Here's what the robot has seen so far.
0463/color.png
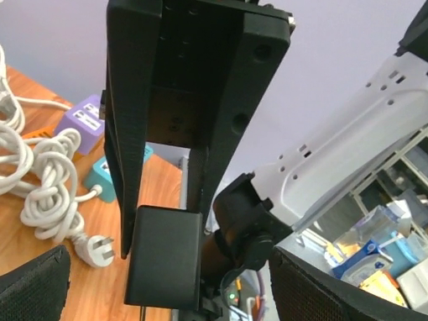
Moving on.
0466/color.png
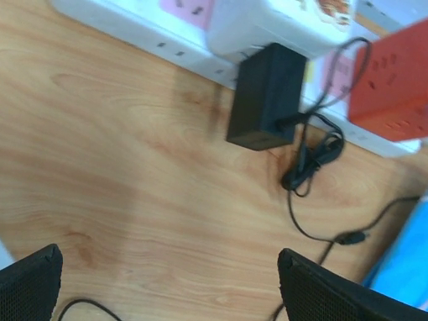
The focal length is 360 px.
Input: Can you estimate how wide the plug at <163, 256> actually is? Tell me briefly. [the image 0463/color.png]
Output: 3 cm, roughly.
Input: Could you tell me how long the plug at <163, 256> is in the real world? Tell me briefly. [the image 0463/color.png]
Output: around 4 cm
